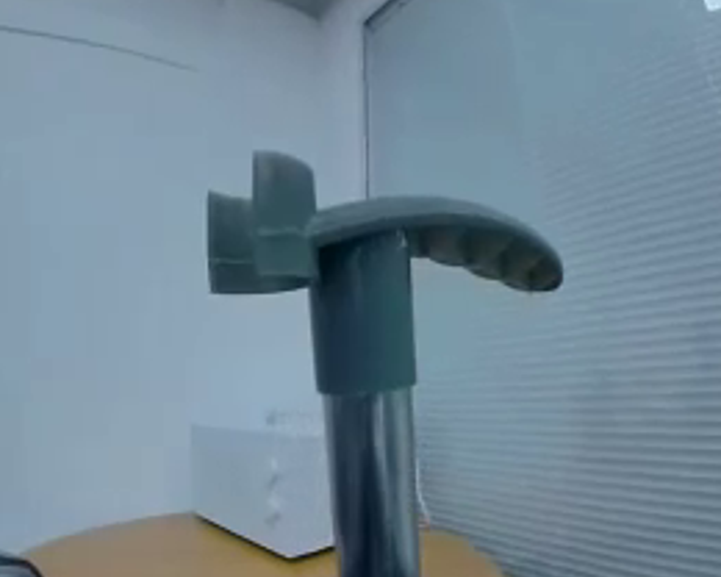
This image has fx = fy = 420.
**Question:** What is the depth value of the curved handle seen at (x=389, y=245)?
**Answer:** 9.1 cm

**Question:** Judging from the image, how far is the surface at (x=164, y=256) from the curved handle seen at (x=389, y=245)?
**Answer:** 111.2 cm

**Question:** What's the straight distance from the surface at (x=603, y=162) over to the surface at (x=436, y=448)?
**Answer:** 65.1 cm

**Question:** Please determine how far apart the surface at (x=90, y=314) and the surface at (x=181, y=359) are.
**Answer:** 25.1 cm

